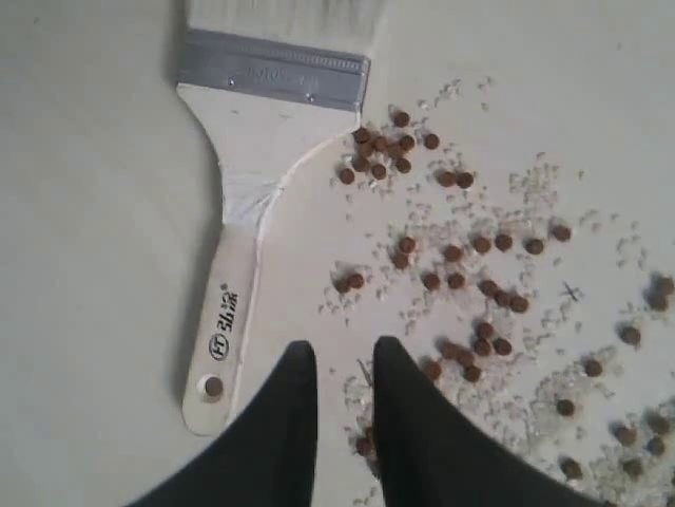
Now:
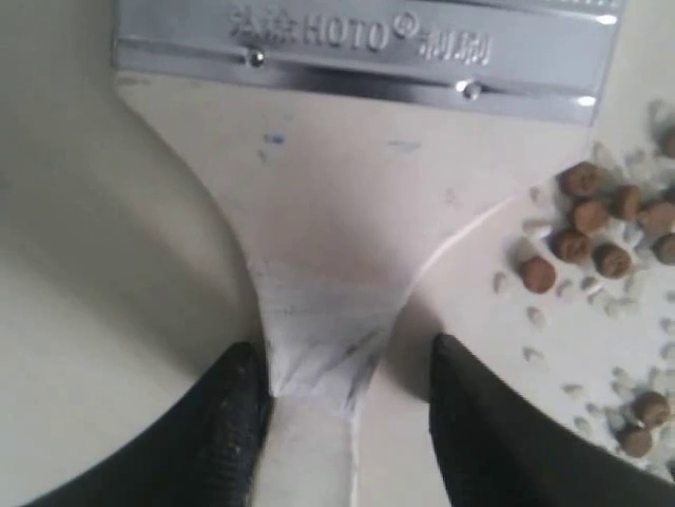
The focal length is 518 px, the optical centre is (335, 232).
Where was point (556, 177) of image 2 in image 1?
[352, 134]
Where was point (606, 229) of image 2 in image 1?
[375, 156]
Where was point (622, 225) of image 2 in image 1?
[382, 155]
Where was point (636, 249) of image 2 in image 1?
[390, 166]
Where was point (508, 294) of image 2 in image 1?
[336, 187]
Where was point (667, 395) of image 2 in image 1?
[414, 238]
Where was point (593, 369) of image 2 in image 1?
[377, 224]
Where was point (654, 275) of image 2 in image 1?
[399, 178]
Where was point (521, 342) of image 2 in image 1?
[344, 211]
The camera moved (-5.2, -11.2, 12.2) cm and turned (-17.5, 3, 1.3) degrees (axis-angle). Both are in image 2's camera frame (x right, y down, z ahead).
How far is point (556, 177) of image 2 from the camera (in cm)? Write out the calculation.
Match in image 1: (352, 134)
Lens distortion: small
Without the rotation = (352, 134) rotated by (17.5, -3, -1.3) degrees = (321, -46)
Parallax in x = 321 − 556 = -235 px
Pixels from centre = 321 − 335 = -14 px
Depth = (focal length × move right − pixels from centre × move ahead) ÷ parallax = (518 × (-5.2) − (-14) × 12.2) ÷ (-235) = (-2693.6 − (-170.8)) ÷ (-235) = -2522.8 ÷ (-235) = 10.7 cm
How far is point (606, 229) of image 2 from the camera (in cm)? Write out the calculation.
Match in image 1: (375, 156)
Lens distortion: small
Without the rotation = (375, 156) rotated by (17.5, -3, -1.3) degrees = (346, -19)
Parallax in x = 346 − 606 = -260 px
Pixels from centre = 346 − 335 = 11 px
Depth = (focal length × move right − pixels from centre × move ahead) ÷ parallax = (518 × (-5.2) − 11 × 12.2) ÷ (-260) = (-2693.6 − 134.2) ÷ (-260) = -2827.8 ÷ (-260) = 10.9 cm
